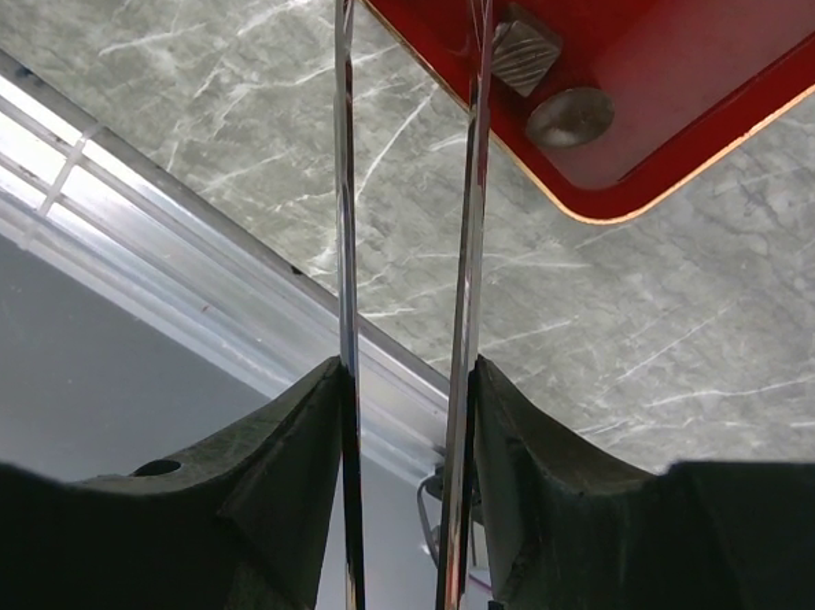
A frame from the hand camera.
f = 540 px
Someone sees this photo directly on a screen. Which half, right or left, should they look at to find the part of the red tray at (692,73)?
Right.
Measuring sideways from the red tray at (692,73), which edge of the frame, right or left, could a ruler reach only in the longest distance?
Left.
